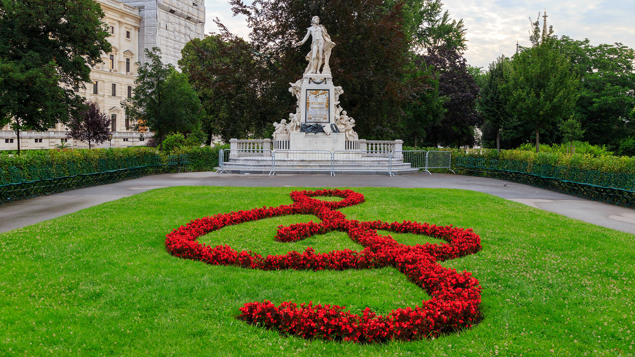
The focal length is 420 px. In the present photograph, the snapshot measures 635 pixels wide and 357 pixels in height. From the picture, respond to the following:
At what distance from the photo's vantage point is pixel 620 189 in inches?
453

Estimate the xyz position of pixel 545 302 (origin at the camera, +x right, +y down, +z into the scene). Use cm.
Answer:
(246, 134, 451)

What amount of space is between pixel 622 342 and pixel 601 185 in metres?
10.6

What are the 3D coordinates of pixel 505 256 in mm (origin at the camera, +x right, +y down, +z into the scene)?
(2799, 1161, 6211)

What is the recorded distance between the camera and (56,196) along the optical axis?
12594mm

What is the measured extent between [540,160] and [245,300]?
15.9 m

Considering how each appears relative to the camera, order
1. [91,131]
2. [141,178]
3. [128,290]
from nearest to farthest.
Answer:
1. [128,290]
2. [141,178]
3. [91,131]

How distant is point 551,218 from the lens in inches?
359

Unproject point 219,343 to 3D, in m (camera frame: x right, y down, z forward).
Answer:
(-0.85, 1.43, 3.60)

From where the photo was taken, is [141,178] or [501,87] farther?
[501,87]

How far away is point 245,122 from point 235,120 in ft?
2.63

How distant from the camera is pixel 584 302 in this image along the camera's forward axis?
14.9 ft

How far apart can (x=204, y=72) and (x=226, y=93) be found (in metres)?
3.11

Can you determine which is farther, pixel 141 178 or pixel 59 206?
pixel 141 178

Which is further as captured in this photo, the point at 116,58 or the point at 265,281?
the point at 116,58

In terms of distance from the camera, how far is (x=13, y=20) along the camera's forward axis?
18.5 m

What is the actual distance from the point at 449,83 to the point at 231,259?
39652 millimetres

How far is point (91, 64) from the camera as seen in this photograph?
75.0ft

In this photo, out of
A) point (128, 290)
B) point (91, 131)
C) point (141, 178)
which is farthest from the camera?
point (91, 131)

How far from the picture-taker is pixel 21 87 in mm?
17422

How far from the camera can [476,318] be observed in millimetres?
4160

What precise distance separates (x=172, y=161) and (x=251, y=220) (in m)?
15.4

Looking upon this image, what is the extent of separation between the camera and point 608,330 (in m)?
3.88
